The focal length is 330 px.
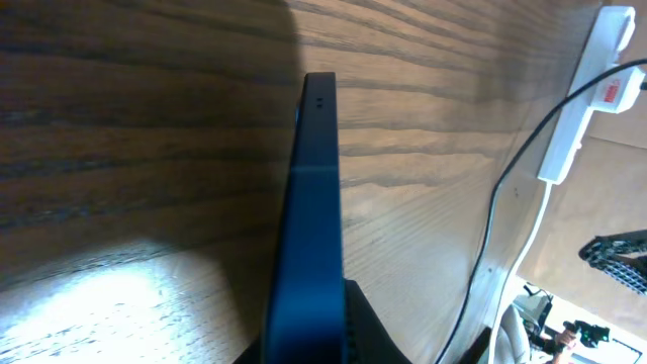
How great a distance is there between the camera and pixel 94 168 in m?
0.07

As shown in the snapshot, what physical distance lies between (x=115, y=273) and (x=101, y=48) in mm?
52

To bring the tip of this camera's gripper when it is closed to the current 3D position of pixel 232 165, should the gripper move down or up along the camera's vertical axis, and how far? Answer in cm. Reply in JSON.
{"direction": "up", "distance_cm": 3.9}

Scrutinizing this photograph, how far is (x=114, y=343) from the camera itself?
87mm

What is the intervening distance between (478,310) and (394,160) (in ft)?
1.39

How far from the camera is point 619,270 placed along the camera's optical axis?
0.608 feet

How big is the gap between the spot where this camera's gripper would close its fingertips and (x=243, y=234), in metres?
0.03

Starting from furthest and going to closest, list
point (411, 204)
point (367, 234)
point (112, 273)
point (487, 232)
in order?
point (487, 232)
point (411, 204)
point (367, 234)
point (112, 273)

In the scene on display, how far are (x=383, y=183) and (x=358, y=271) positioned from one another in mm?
49

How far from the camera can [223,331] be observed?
115 mm

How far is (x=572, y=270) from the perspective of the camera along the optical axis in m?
0.80

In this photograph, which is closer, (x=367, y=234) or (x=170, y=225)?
(x=170, y=225)

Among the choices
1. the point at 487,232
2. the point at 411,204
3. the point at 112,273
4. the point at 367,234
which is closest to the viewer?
the point at 112,273

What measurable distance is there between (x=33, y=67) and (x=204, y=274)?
0.218 ft

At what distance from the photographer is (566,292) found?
2.670 feet

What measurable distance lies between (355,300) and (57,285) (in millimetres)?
67

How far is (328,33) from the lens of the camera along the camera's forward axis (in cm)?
10.2

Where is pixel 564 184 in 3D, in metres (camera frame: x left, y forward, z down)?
(-0.513, 0.699, 0.005)

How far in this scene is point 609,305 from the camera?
29.55 inches

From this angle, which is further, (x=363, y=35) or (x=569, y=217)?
(x=569, y=217)

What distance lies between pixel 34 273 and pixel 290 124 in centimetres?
7.2

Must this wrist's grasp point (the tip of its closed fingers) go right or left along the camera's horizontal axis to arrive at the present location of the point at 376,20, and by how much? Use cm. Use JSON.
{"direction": "right", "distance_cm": 1.9}

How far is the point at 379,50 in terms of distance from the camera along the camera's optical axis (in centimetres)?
12.1

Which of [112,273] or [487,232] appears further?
[487,232]

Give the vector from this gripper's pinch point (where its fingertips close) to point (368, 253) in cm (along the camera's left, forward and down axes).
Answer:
(-2.3, 7.7, 0.3)

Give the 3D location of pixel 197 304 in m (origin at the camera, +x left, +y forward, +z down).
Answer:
(0.040, 0.103, 0.038)

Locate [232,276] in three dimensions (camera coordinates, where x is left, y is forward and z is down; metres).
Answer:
(0.031, 0.109, 0.031)
